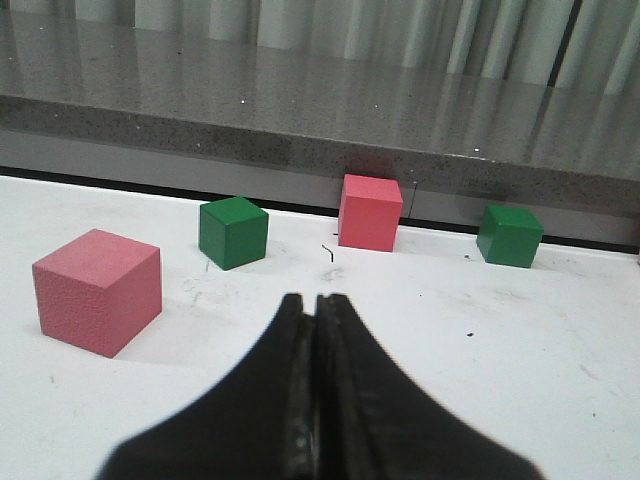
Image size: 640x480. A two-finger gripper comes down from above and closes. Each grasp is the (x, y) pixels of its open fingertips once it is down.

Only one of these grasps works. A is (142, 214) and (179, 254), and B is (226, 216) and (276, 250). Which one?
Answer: B

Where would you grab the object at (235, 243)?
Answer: [[189, 237], [274, 242]]

